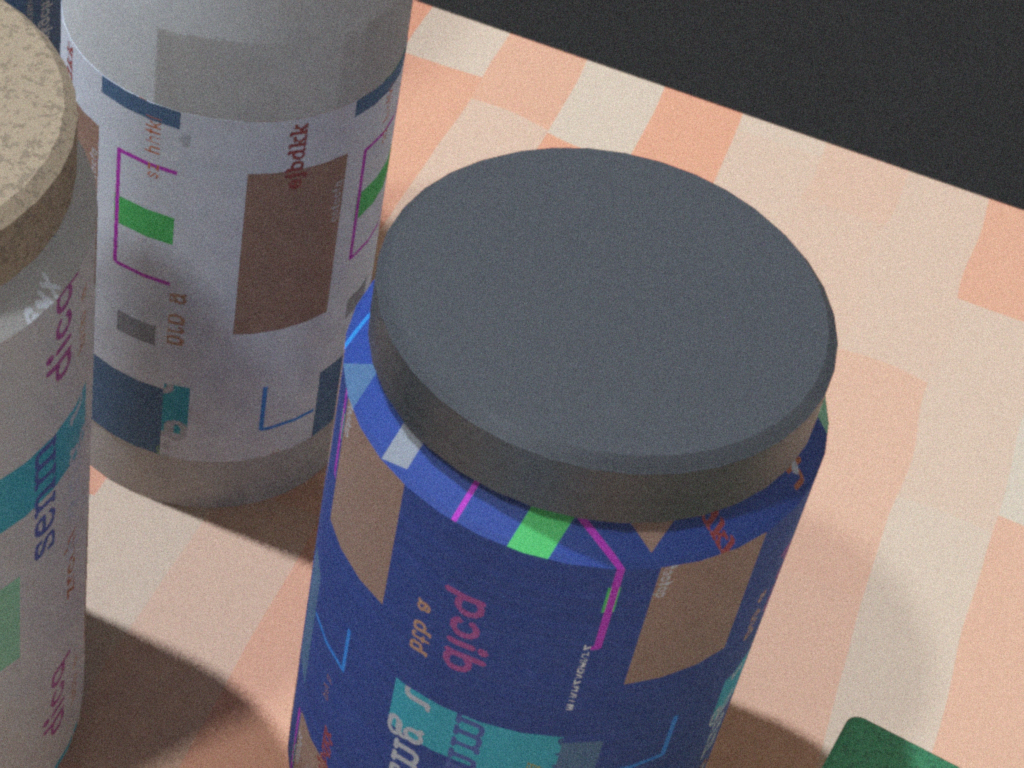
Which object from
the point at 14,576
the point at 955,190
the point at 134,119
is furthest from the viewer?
the point at 955,190

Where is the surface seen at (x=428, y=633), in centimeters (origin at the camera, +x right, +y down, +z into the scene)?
(-1.4, 4.1, 35.3)

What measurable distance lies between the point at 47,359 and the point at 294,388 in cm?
12.9

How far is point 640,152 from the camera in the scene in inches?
23.19

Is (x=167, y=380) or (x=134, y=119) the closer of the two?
(x=134, y=119)

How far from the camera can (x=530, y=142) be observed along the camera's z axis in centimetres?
58.5

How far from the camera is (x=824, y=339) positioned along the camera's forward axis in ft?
1.134

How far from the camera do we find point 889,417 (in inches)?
20.92

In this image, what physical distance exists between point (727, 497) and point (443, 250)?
6.0 cm

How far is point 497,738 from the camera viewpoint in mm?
364

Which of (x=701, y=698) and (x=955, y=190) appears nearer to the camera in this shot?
(x=701, y=698)

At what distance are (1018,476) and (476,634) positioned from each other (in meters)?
0.219

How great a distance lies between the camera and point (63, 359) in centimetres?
33.9

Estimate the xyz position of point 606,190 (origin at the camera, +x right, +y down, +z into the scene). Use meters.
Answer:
(0.016, -0.032, 0.363)

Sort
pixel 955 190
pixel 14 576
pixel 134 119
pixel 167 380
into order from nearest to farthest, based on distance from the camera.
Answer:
pixel 14 576, pixel 134 119, pixel 167 380, pixel 955 190

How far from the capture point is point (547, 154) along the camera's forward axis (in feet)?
1.205

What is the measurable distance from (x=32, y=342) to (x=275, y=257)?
10.6 centimetres

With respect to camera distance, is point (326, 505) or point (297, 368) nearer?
point (326, 505)

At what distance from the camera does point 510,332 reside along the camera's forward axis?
1.100ft

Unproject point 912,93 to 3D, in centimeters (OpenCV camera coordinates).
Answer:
(35.4, -25.7, 192.3)

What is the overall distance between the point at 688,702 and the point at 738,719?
9.4 cm

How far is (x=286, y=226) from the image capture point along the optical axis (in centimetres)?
42.3

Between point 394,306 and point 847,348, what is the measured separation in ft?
0.770
